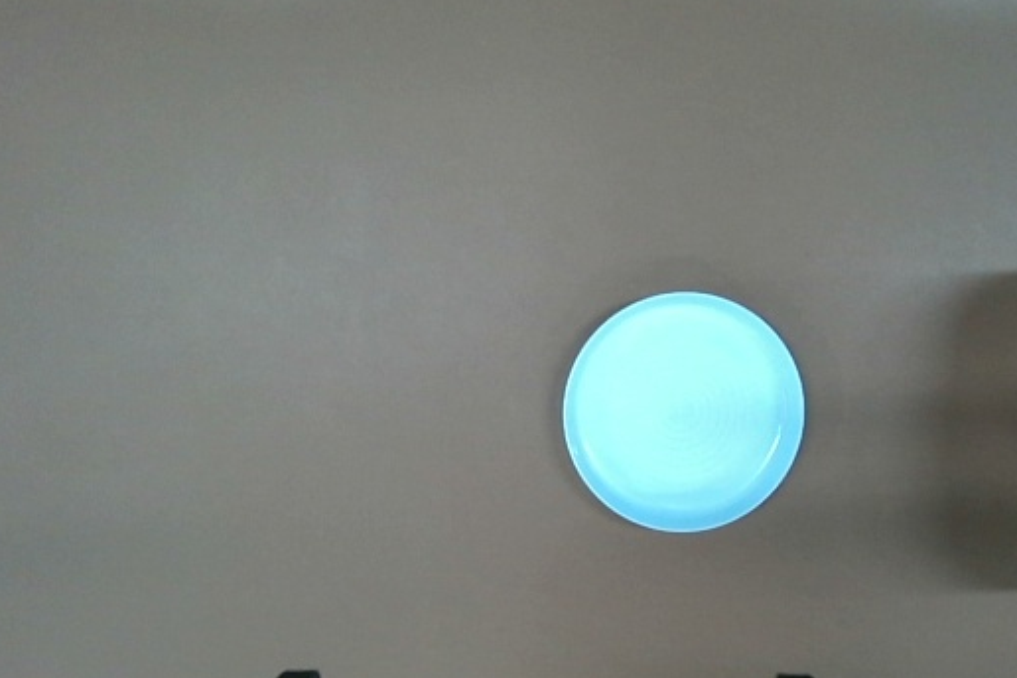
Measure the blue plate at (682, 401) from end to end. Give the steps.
Physical size ≈ 18.6 cm
Edges: (564, 411), (805, 411)
Apparent size = 805 - 564 = 241 px
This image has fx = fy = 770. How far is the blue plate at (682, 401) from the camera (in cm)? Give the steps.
Depth = focal length * physical size / apparent size = 770 * 18.6 / 241 = 59.4 cm
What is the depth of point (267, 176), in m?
0.59
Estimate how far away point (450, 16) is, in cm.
57.5
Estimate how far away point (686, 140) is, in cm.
58.6
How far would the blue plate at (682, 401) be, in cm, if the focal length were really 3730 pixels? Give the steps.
Depth = focal length * physical size / apparent size = 3730 * 18.6 / 241 = 287.9 cm
